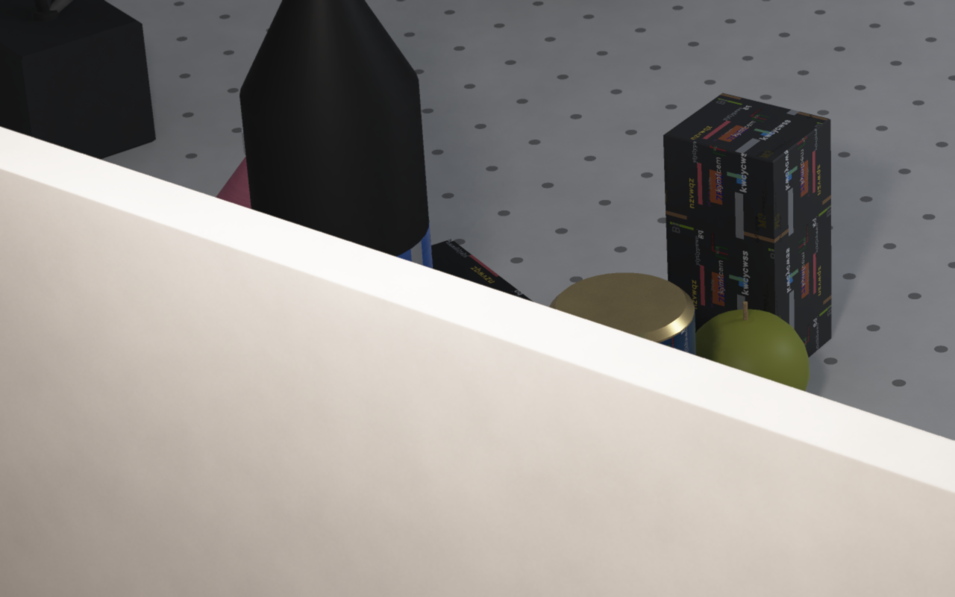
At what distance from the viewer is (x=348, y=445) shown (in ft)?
2.88

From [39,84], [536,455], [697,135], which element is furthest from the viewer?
[39,84]

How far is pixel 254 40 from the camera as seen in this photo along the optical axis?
7.114 feet

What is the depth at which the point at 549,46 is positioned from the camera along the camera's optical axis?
2131mm

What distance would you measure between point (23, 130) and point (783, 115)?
1.755 ft

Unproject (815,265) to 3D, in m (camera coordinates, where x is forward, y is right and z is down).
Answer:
(1.723, 0.185, -0.018)

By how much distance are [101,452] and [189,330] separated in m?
0.07

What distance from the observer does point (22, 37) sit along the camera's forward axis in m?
1.98

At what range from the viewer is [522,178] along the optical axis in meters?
1.96

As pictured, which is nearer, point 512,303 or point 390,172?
point 512,303

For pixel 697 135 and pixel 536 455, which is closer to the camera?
pixel 536 455

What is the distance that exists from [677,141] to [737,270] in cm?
7.8

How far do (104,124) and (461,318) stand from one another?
1.20m

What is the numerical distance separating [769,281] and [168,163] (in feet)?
1.58

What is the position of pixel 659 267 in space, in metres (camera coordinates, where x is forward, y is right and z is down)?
(1.848, 0.107, -0.018)

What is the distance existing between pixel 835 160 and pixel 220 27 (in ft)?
1.56

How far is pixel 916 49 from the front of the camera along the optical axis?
2.09 m

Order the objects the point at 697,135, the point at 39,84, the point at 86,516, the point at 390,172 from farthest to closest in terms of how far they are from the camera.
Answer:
1. the point at 39,84
2. the point at 697,135
3. the point at 390,172
4. the point at 86,516

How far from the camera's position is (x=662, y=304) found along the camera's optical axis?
158.2 centimetres

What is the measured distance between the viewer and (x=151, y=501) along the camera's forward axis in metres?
0.95

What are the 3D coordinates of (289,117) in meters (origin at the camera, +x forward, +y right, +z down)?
(1.505, -0.090, -0.086)

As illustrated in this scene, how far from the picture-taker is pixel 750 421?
77.8 centimetres

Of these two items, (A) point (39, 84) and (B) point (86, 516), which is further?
(A) point (39, 84)
